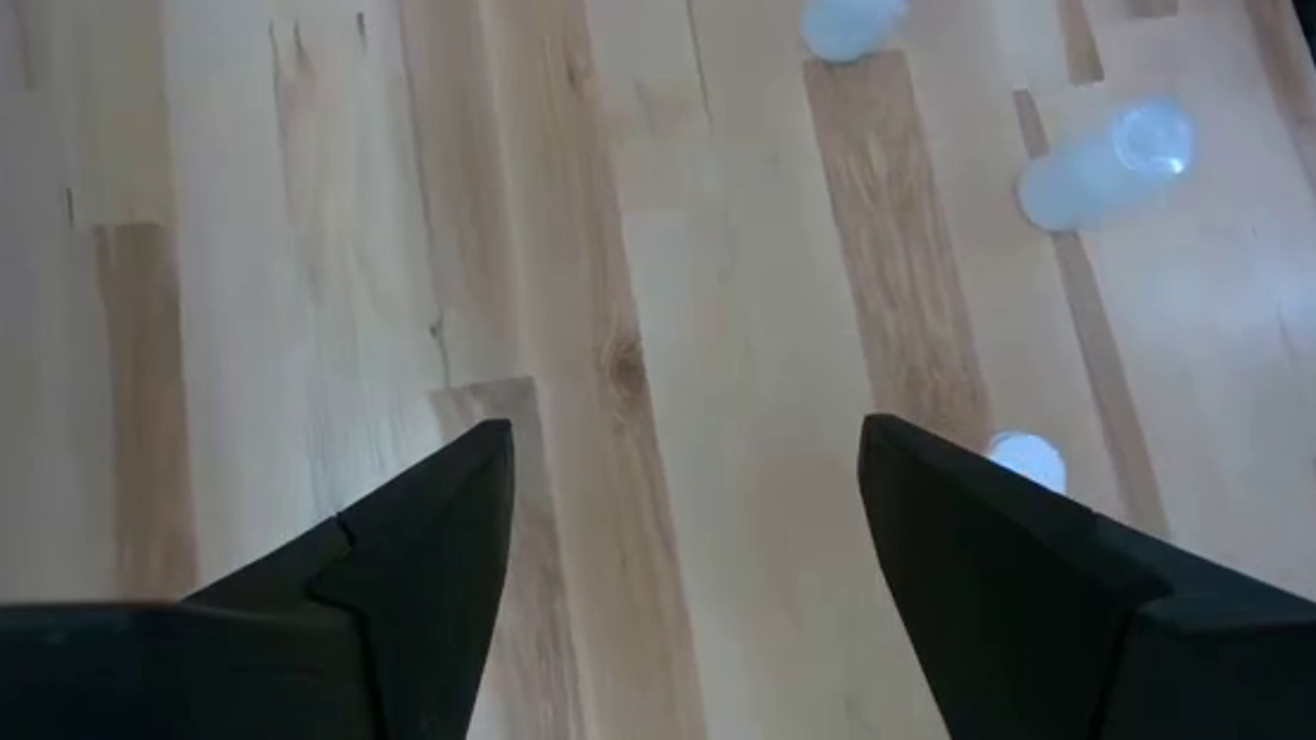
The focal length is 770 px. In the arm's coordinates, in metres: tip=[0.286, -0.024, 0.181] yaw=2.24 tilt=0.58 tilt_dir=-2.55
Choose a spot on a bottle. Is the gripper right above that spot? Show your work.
Bottle: at (1114, 167)
Going straight down, the gripper lands at: (621, 483)
Error right in the picture ≈ 0.173 m
Error up in the picture ≈ 0.108 m
Picture right, in the arm's axes = (cos(yaw), sin(yaw)) = (cos(2.24), sin(2.24)) = (-0.620, 0.784)
Picture up, in the arm's axes = (-sin(yaw), cos(yaw)) = (-0.784, -0.620)
Move = error right · picture right + error up · picture up = 0.173 · (-0.620, 0.784) + 0.108 · (-0.784, -0.620) = (-0.192, 0.069) m
Goal = tip + move = (0.286, -0.024) + (-0.192, 0.069) = (0.094, 0.045) m
Length of the move = √((-0.192)² + 0.069²) = 0.204 m
Lined up (within 0.02 m)? 0.204 ≥ 0.02, so no
